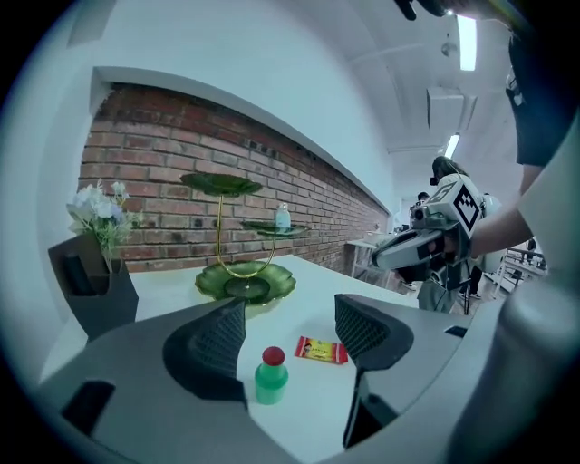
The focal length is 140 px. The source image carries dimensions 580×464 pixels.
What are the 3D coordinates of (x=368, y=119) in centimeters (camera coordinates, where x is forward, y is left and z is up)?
(147.2, -109.6, 159.3)

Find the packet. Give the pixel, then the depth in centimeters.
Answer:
(323,350), 17.9 centimeters

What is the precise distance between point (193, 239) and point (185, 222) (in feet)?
0.259

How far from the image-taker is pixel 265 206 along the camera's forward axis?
728 mm

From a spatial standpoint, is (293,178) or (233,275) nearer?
(233,275)

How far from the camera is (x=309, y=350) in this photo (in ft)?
0.588

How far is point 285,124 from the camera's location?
1.904ft

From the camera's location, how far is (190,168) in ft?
1.471

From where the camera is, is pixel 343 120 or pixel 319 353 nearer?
pixel 319 353

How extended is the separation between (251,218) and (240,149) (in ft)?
1.137

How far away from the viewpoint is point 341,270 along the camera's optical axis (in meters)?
1.603

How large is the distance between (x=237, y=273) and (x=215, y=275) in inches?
2.94

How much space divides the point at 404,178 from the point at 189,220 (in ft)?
15.402

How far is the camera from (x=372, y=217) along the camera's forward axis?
2.416 meters

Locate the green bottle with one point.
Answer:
(272, 374)

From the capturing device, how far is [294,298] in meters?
0.338

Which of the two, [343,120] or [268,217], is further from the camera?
[343,120]

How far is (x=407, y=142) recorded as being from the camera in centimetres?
232.8

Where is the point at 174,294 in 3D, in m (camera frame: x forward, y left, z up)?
(0.255, 0.285, -0.157)
